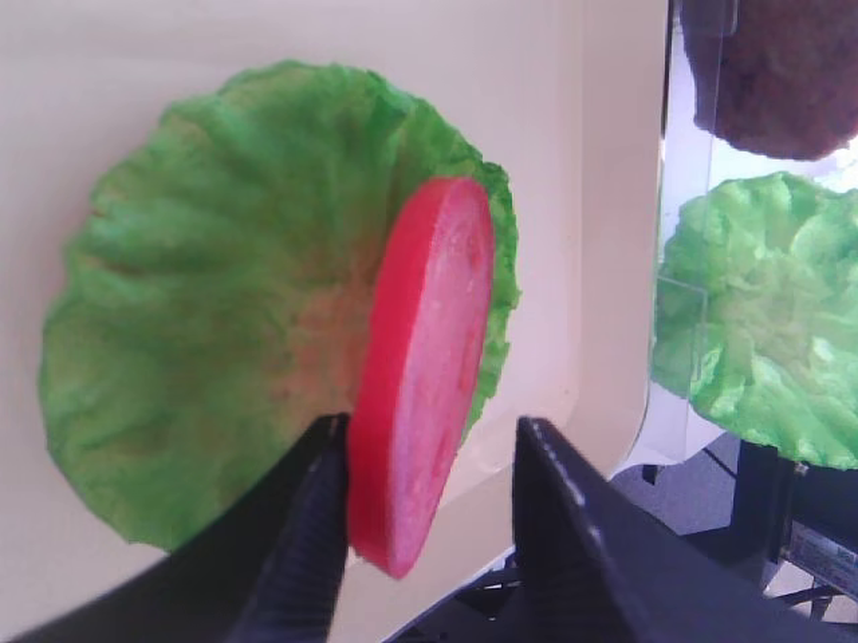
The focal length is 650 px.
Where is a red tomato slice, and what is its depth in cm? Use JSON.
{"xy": [421, 401], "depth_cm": 10.8}
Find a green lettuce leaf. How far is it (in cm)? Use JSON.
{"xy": [201, 348], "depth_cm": 13.8}
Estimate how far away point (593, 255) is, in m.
0.230
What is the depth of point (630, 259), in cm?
22.1
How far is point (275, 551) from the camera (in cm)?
7.5
